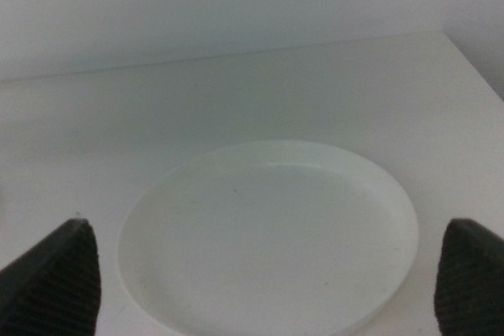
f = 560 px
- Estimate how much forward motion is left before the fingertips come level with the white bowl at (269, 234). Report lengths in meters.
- 0.215 m
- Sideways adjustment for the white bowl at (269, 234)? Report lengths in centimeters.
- right 1.3 cm
